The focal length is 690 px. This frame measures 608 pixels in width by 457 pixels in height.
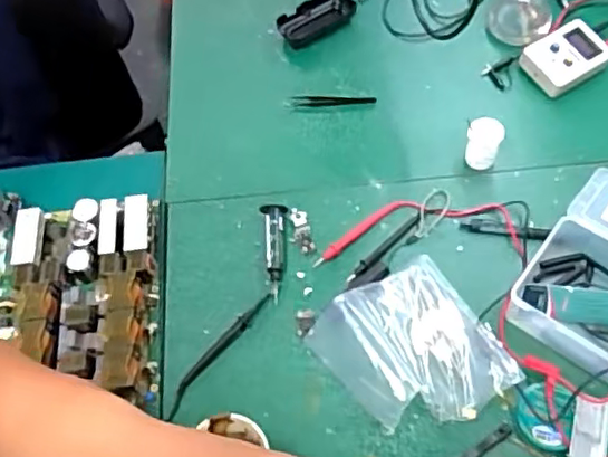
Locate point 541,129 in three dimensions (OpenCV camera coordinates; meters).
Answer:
(0.289, -0.121, 0.829)

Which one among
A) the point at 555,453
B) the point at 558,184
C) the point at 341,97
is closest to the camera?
the point at 555,453

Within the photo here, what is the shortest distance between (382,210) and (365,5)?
1.078ft

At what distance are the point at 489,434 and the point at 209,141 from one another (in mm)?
467

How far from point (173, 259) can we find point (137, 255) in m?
0.043

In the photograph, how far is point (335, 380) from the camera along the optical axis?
0.694 meters

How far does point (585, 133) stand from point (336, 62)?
1.074 feet

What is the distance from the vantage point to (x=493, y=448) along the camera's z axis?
0.643 metres

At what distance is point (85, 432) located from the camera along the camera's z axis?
0.315 meters

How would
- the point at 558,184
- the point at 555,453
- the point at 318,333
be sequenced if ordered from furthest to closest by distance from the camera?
1. the point at 558,184
2. the point at 318,333
3. the point at 555,453

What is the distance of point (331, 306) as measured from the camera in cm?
71.9

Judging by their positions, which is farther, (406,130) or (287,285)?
(406,130)

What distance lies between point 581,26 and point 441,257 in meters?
0.367

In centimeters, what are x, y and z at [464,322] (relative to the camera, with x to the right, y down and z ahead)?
(16.3, 9.5, 69.6)

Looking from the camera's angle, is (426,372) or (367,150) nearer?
(426,372)

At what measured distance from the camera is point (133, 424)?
0.311 m

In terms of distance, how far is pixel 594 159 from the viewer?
2.627 feet

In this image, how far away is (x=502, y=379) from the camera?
26.33 inches

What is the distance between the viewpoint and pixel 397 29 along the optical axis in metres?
0.929

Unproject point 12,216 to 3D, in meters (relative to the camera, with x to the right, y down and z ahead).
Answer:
(-0.335, -0.014, 0.799)

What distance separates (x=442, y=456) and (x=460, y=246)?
0.754 feet

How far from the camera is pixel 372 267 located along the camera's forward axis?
74.5 cm
